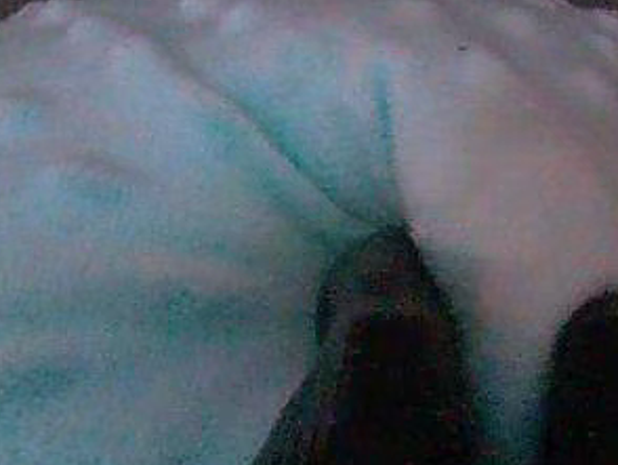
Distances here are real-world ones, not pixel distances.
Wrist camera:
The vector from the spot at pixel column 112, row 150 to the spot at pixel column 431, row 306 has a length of 4.8 centimeters.
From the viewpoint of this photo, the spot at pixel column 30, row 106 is 11.0 centimeters away.
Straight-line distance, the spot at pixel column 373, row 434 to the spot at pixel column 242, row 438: 2.5 centimeters.
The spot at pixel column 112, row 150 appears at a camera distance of 10.4 centimeters.
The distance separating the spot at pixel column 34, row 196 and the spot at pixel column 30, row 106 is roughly 1.9 centimeters.
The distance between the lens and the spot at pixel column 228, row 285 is 9.7 centimeters.
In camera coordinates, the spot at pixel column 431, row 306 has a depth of 7.4 centimeters.
